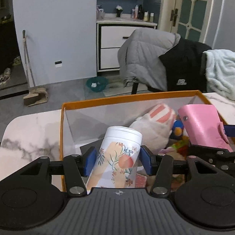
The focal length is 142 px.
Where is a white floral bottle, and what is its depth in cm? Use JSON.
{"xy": [117, 159], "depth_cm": 12.9}
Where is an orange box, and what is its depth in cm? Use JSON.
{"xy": [128, 100], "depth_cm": 25.7}
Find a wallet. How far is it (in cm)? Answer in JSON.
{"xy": [202, 126], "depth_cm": 15.0}
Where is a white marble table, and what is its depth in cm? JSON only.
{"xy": [29, 132], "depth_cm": 31.3}
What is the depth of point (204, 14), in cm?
88.7
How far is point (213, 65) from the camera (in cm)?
51.0
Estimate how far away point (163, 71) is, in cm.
73.8
